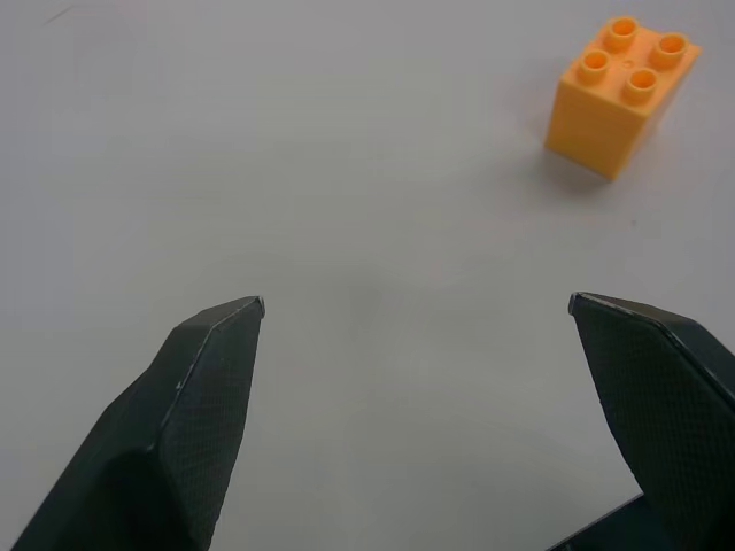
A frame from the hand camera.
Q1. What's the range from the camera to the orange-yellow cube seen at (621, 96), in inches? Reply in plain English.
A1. The camera is separated from the orange-yellow cube seen at (621, 96) by 5.9 inches.

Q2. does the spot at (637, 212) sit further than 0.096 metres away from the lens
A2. Yep

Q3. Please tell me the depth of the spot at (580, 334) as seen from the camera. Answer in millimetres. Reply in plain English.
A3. From the viewpoint of this photo, the spot at (580, 334) is 97 millimetres away.

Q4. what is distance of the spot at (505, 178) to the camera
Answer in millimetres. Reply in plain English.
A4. The estimated depth of the spot at (505, 178) from the camera is 176 millimetres.

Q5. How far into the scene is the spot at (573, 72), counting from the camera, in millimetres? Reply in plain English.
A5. The spot at (573, 72) has a depth from the camera of 157 millimetres.

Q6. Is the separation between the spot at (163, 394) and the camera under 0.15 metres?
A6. Yep

